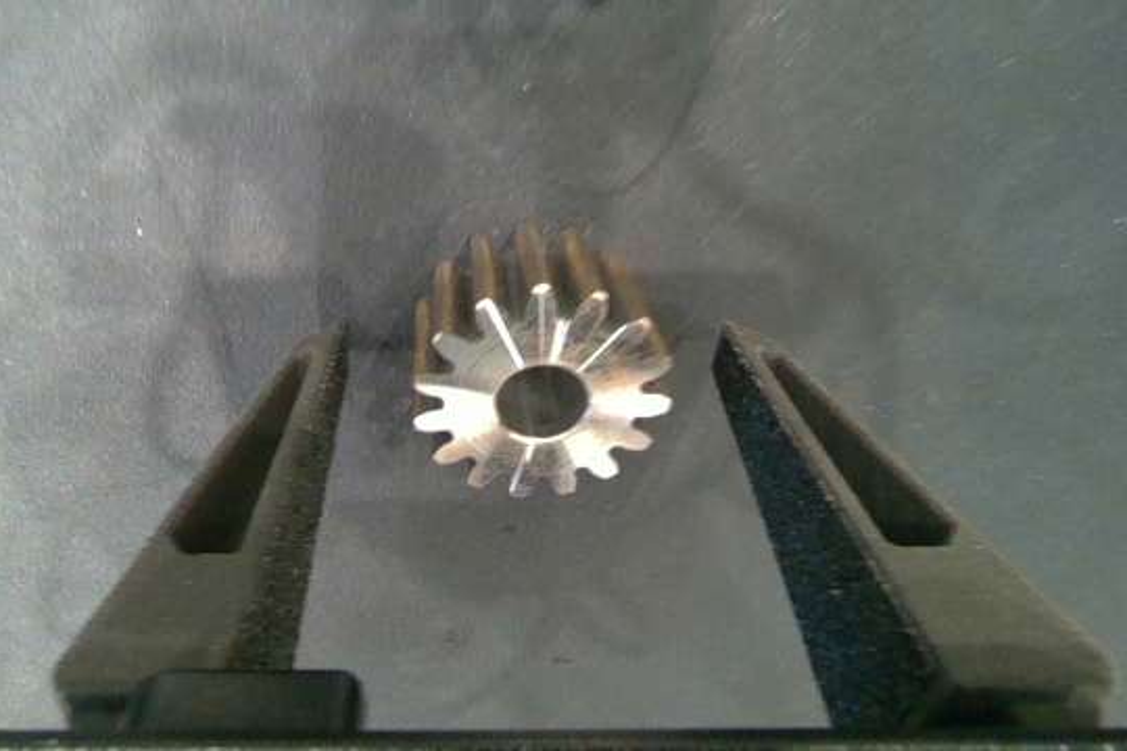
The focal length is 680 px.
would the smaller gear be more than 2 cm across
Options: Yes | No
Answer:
Yes
